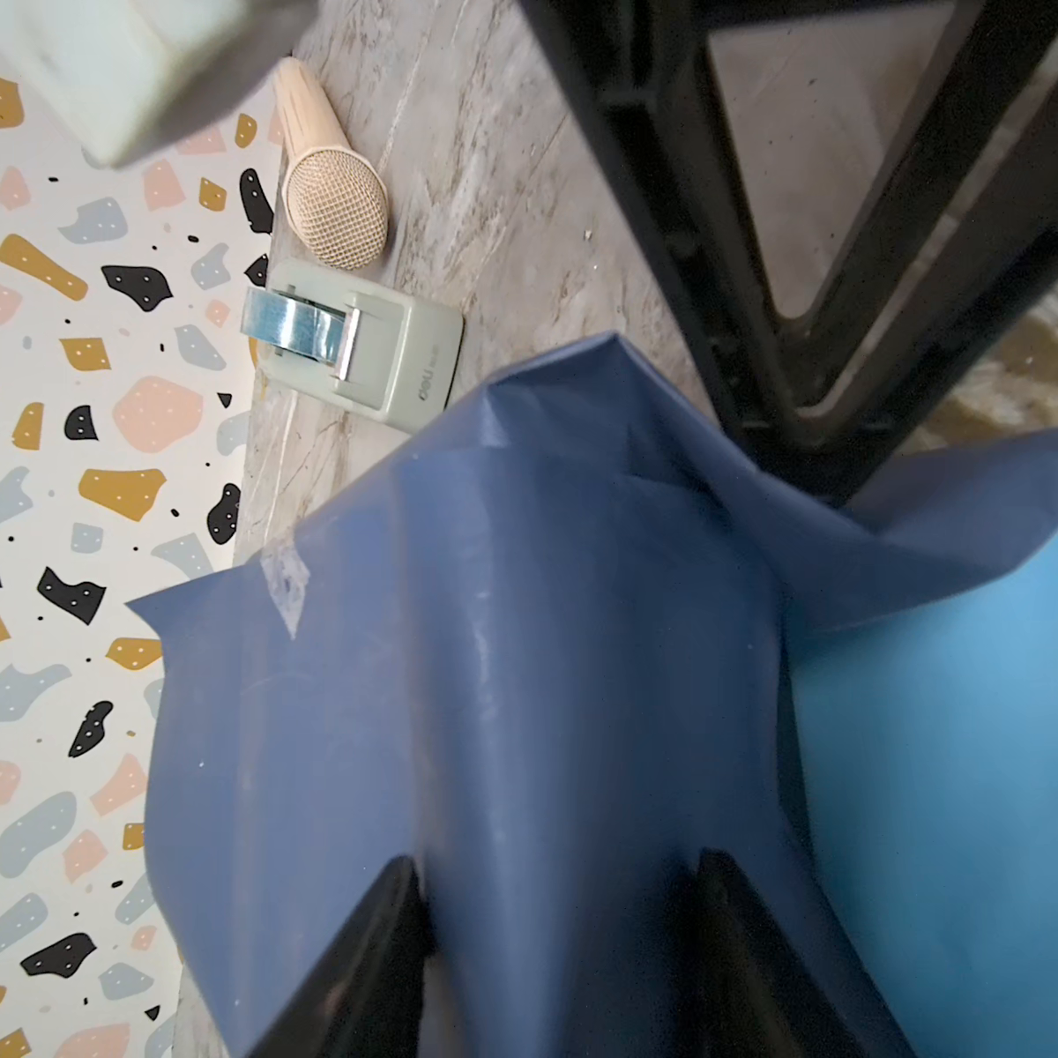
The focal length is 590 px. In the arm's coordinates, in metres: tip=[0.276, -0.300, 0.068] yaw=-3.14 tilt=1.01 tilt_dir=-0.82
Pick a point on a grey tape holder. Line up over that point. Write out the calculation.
Grey tape holder: pixel (374, 353)
Spot straight below the gripper: (562, 902)
Gap right in the picture ≈ -0.129 m
Gap up in the picture ≈ 0.152 m
Picture right, in the arm's axes = (cos(yaw), sin(yaw)) = (cos(-3.14), sin(-3.14)) = (-1.000, -0.002)
Picture up, in the arm's axes = (-sin(yaw), cos(yaw)) = (0.002, -1.000)
Move = gap right × picture right + gap up × picture up = -0.129 × (-1.000, -0.002) + 0.152 × (0.002, -1.000) = (0.129, -0.152) m
New position = tip + move = (0.276, -0.300) + (0.129, -0.152) = (0.405, -0.452) m
Distance to move = √(0.129² + (-0.152)²) = 0.199 m
Lined up to begin with (within 0.02 m)? 0.199 ≥ 0.02, so no
